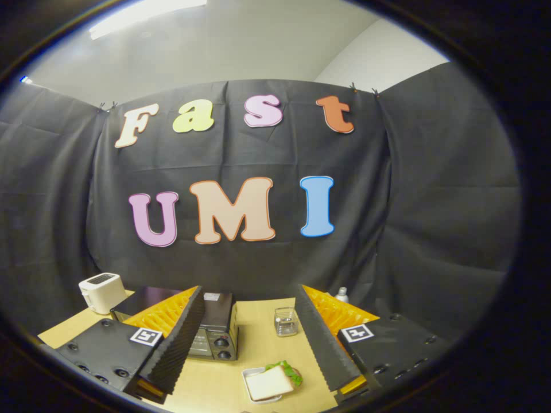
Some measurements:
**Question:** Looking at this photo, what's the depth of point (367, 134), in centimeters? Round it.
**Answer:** 90 cm

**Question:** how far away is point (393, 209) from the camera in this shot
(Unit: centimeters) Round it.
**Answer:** 87 cm

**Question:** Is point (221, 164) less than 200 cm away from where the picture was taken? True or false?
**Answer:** true

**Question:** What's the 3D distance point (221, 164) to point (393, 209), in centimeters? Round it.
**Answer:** 91 cm

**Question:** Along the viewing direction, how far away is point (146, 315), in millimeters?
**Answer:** 74 mm

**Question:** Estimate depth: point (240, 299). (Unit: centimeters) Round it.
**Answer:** 81 cm

